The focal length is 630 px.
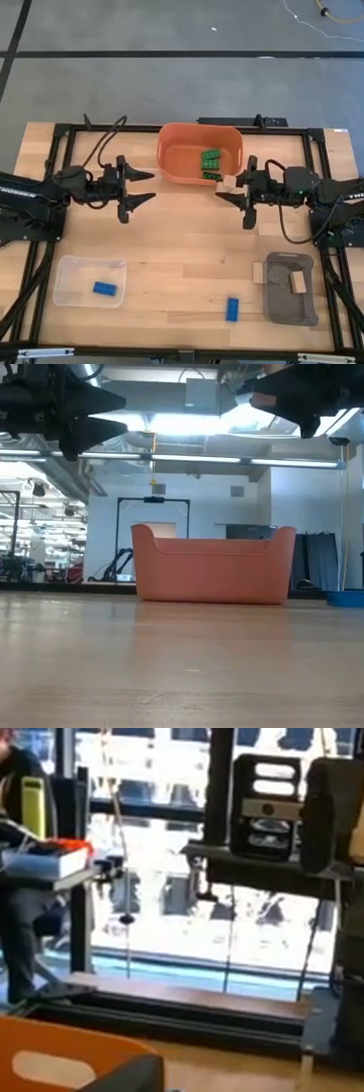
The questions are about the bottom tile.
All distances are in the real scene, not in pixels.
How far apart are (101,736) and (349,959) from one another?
2969mm

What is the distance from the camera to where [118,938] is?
10.747ft

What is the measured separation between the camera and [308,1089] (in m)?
0.578

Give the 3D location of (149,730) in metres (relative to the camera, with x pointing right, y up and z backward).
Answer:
(-0.145, 0.887, -3.289)

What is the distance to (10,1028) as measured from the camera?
42.6cm

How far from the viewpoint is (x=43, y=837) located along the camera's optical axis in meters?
2.263

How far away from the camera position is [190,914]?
334.3 cm

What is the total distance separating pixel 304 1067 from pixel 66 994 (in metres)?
0.289

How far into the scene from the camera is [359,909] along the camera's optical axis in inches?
22.25

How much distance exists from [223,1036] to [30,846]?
4.924ft

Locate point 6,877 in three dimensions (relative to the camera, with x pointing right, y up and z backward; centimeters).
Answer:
(-50.9, 8.8, -194.6)

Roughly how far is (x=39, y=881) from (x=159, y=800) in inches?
59.60

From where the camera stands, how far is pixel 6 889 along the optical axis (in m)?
2.090

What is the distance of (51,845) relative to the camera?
2.104 m

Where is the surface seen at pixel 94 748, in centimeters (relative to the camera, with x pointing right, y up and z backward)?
(-43.4, 81.5, -338.0)

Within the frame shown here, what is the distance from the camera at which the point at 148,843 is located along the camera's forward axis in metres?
3.368
